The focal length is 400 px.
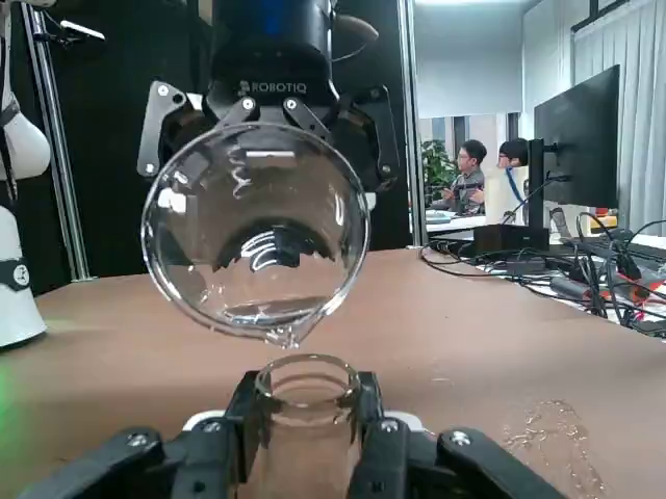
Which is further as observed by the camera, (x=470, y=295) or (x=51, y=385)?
(x=470, y=295)

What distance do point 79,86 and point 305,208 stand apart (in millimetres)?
1431

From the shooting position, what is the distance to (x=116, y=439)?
0.331 feet

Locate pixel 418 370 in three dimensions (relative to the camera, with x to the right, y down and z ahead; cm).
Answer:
(10.3, 14.6, 49.0)

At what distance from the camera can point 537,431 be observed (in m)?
0.352

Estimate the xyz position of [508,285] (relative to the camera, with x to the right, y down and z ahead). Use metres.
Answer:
(0.367, 0.073, 0.849)

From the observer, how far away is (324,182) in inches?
7.23

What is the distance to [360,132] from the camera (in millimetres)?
250

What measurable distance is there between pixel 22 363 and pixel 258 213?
2.124 feet

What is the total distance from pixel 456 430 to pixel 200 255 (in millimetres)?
122

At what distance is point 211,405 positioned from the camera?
1.456 ft

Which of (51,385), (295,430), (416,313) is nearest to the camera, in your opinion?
(295,430)

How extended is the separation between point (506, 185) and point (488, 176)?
0.243ft

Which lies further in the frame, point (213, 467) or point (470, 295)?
point (470, 295)

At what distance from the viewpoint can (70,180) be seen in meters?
1.288

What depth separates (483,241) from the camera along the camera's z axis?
1069mm

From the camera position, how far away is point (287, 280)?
17.5cm
